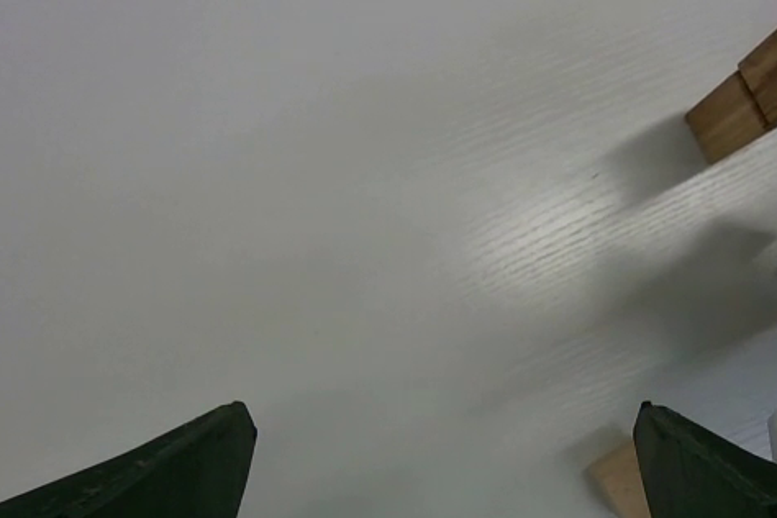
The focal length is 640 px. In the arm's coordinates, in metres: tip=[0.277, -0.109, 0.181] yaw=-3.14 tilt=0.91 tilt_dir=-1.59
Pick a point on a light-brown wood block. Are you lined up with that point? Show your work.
Light-brown wood block: at (728, 120)
Spot straight below the gripper: (443, 389)
Offset right in the picture: about 0.131 m
Offset up in the picture: about 0.124 m
Picture right, in the arm's axes = (cos(yaw), sin(yaw)) = (cos(-3.14), sin(-3.14)) = (-1.000, -0.002)
Picture up, in the arm's axes = (-sin(yaw), cos(yaw)) = (0.002, -1.000)
Move = offset right * picture right + offset up * picture up = 0.131 * (-1.000, -0.002) + 0.124 * (0.002, -1.000) = (-0.131, -0.124) m
Goal = tip + move = (0.277, -0.109) + (-0.131, -0.124) = (0.146, -0.233) m
Length of the move = sqrt((-0.131)^2 + (-0.124)^2) = 0.180 m
Lined up (within 0.02 m)? 0.180 >= 0.02, so no
